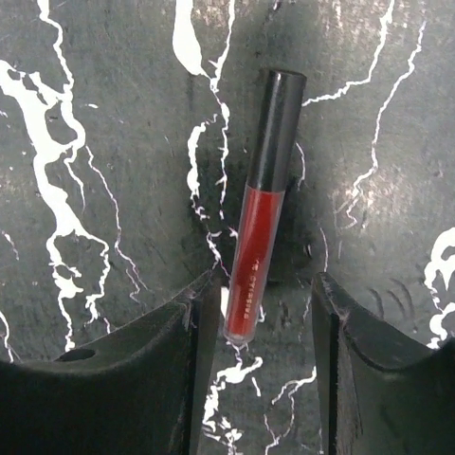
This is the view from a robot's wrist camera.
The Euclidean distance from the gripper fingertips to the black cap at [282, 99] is 63 mm.
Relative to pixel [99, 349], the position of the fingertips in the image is higher.
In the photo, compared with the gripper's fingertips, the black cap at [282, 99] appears higher.
